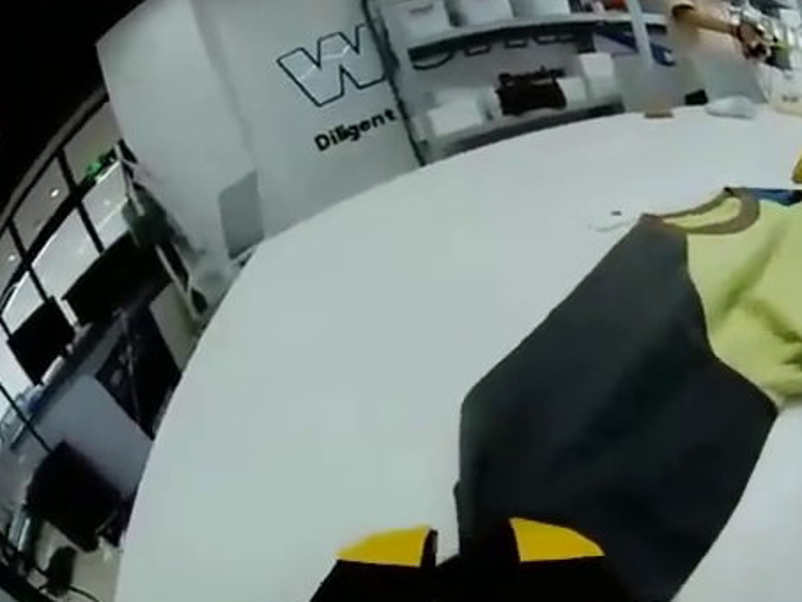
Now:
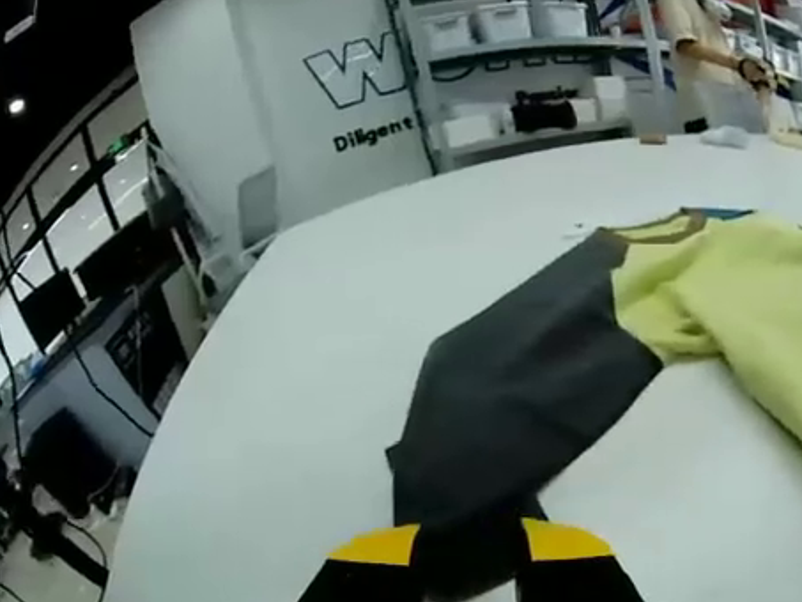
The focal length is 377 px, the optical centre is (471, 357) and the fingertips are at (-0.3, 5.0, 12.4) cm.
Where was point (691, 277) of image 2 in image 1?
[774, 282]
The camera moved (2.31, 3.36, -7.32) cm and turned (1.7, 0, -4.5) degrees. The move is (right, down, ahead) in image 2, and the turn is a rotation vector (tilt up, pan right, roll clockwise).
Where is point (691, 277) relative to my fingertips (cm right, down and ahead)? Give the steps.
Match in image 1: (774, 282)
Lens distortion: too large to triangulate
Estimated depth ≈ 24.8 cm
Right of the camera ≈ 16.8 cm
Down from the camera ≈ -6.1 cm
From the fingertips = (right, down, depth) - fingertips = (16.8, -6.1, 24.8) - (-0.3, 5.0, 12.4) = (17.1, -11.1, 12.4) cm
Between the fingers? no
